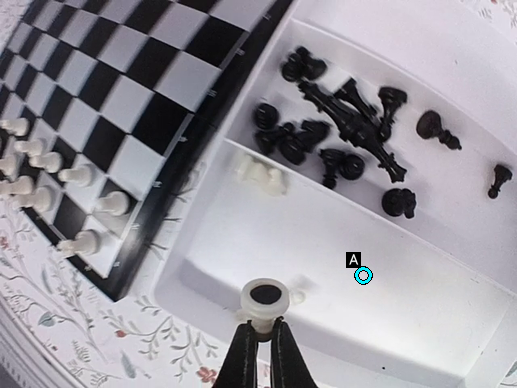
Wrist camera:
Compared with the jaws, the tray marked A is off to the right.
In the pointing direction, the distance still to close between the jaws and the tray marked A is 6.4 centimetres.
